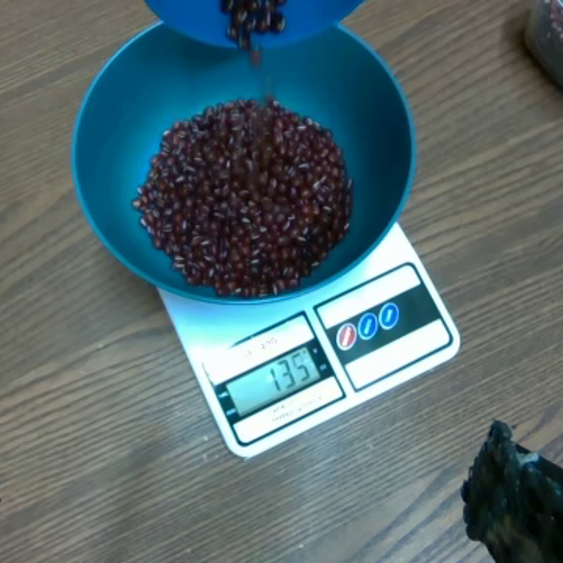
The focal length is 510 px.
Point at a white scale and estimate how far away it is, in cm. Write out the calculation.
Location: (294, 358)
Opposite edges: (198, 378), (426, 275)
Span in pixels = √((426 - 198)² + (378 - 275)²) = 250 px
True span ≈ 15.1 cm
Depth = focal length · true span / span in pixels = 510 · 15.1 / 250 = 30.8 cm
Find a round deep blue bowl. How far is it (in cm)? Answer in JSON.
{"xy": [169, 75], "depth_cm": 29.3}
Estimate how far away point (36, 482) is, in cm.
29.9
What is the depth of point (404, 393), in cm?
30.7
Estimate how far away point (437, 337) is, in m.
0.30
